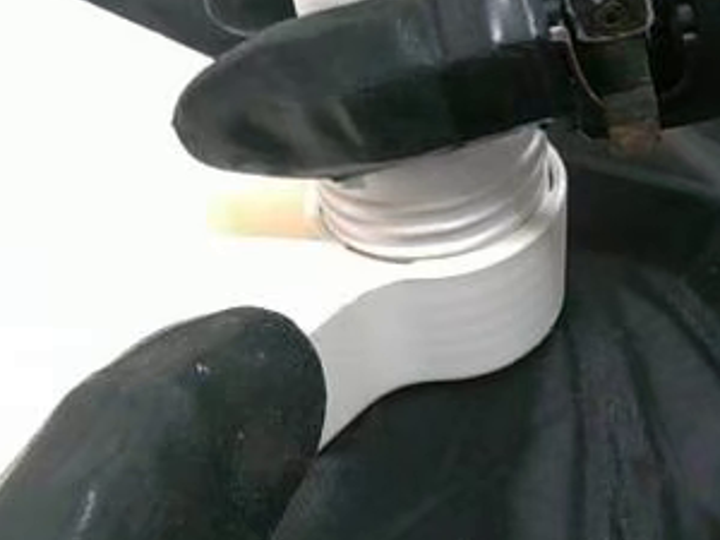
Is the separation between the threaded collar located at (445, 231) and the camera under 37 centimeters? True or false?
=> true
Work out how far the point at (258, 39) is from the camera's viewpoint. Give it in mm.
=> 154 millimeters
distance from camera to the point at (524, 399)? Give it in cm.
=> 20.8 centimeters
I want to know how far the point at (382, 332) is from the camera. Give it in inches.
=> 7.9 inches
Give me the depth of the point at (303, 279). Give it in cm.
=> 19.7 centimeters
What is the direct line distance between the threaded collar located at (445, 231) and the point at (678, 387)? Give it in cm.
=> 6.3 centimeters
